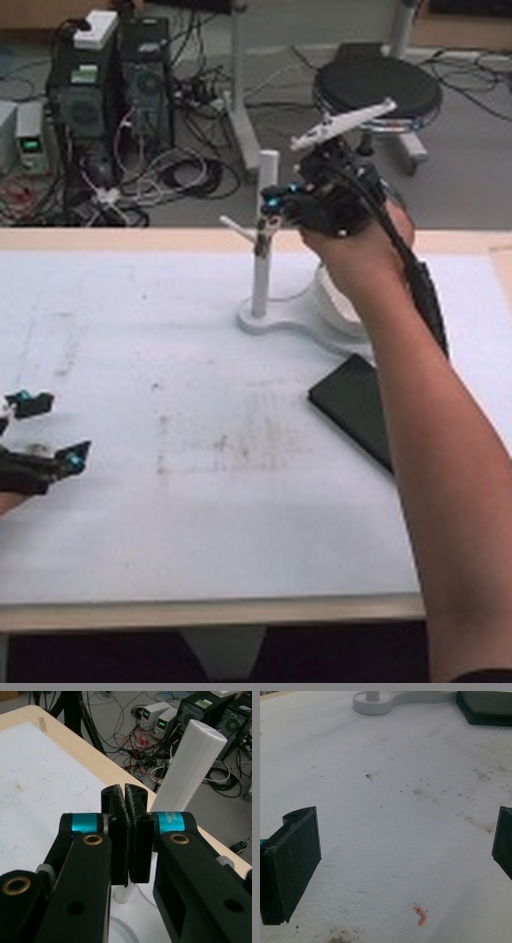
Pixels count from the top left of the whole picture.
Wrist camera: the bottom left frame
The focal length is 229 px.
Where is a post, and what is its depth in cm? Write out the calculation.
Location: (188, 765)
Opposite edges: (171, 763), (203, 778)
Size in pixels = √((203 - 171)² + (778 - 763)²) = 35 px
True size ≈ 1.9 cm
Distance = focal length · true size / size in pixels = 229 · 1.9 / 35 = 12.4 cm
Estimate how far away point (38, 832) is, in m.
0.359
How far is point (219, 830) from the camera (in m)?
1.228
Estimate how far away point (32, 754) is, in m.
0.463
